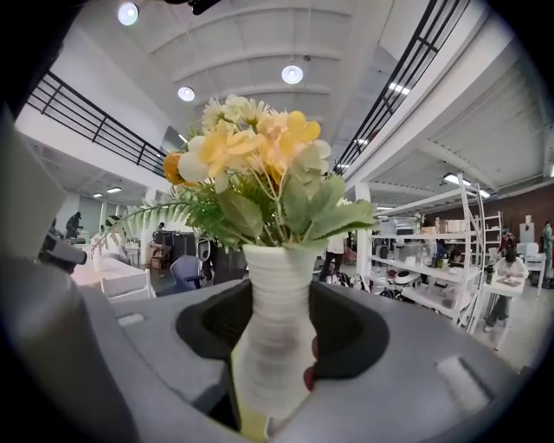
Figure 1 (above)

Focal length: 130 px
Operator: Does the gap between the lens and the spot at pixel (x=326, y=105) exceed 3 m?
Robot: Yes
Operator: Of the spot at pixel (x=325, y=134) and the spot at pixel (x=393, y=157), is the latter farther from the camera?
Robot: No
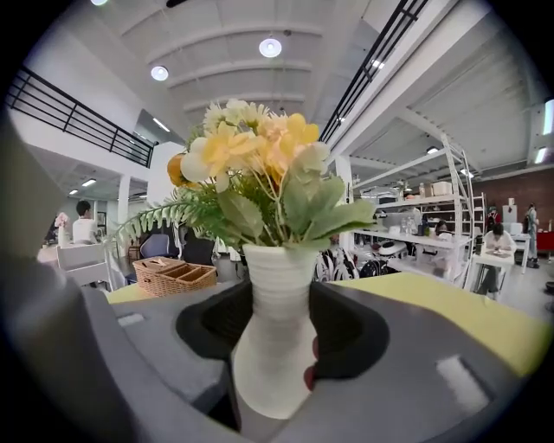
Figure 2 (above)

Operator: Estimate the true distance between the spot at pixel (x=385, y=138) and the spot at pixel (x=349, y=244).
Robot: 2.46 m
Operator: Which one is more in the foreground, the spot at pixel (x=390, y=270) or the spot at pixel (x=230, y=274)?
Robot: The spot at pixel (x=390, y=270)
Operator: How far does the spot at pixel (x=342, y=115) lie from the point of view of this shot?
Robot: 2.67 m
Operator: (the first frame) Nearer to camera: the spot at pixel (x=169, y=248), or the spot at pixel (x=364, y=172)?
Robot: The spot at pixel (x=364, y=172)
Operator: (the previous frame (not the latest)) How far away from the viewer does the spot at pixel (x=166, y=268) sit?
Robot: 2.75 m
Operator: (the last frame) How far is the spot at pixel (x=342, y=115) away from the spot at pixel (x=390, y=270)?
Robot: 3.60 m
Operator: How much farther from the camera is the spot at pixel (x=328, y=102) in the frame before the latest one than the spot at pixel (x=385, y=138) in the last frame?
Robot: 2.01 m
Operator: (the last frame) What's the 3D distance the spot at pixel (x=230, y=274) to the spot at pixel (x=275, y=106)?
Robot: 6.81 m
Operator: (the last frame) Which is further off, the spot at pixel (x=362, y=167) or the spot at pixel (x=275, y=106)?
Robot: The spot at pixel (x=275, y=106)
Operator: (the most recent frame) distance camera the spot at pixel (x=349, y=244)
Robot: 2.52 m
